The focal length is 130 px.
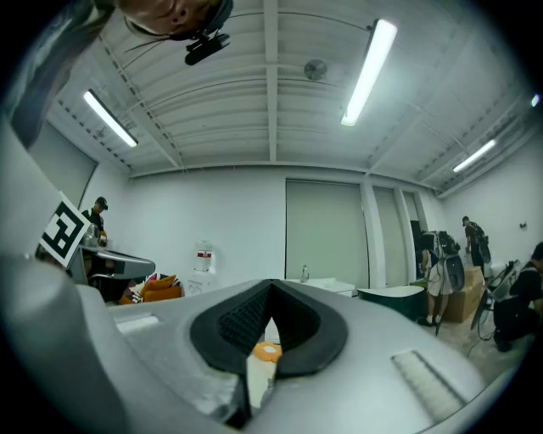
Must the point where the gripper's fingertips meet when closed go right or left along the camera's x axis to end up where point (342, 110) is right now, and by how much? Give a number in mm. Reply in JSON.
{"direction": "right", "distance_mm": 934}

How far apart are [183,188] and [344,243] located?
314.3 cm

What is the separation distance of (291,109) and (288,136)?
428 millimetres

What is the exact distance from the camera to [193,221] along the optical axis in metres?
2.01

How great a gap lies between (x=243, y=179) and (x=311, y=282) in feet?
6.59

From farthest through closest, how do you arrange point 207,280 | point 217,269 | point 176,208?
1. point 176,208
2. point 217,269
3. point 207,280

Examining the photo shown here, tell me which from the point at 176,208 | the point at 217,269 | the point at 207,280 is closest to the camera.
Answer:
the point at 207,280

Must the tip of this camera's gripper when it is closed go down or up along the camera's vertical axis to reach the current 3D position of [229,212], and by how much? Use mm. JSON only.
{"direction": "up", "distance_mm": 148}

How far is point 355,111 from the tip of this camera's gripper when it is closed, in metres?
1.71

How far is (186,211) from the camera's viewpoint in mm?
2074

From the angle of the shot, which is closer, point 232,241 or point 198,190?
point 232,241

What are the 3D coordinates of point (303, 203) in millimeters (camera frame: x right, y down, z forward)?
(569, -250, 2199)

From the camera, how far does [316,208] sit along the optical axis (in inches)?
85.47

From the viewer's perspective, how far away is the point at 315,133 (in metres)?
1.67

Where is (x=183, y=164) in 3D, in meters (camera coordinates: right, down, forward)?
(-1.783, -1.092, 2.222)

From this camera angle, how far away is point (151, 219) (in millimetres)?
2039

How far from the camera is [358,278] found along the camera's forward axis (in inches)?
70.89

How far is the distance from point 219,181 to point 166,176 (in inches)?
55.59

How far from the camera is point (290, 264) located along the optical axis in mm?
1894

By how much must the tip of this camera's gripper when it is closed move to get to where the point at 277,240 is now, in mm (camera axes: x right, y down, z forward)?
(99, 282, 1800)

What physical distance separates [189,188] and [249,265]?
1.84 m

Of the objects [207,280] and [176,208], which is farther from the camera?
[176,208]

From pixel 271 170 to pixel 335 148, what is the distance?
1.19 meters

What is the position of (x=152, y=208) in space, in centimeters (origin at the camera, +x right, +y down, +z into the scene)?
(-248.3, -21.0, 211.9)

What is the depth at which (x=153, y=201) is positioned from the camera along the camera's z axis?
216.8 centimetres

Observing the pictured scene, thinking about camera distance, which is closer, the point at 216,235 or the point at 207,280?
the point at 207,280

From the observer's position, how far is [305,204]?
2.20 m
